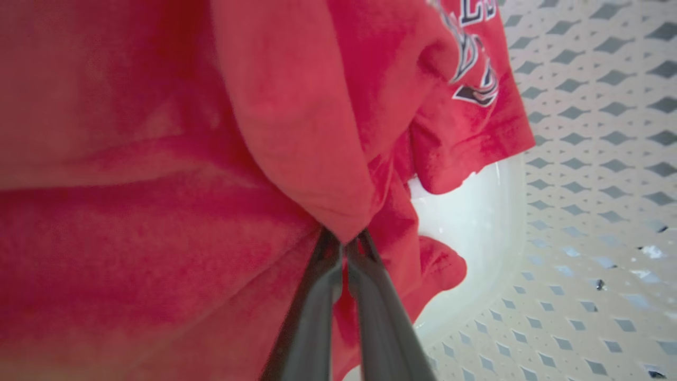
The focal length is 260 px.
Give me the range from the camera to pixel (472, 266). ~6.2 inches
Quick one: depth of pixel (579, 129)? ~4.2 inches
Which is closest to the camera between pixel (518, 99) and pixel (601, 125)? pixel (601, 125)
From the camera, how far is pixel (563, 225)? ~5.0 inches
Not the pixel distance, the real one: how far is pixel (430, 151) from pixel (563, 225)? ~3.2 inches
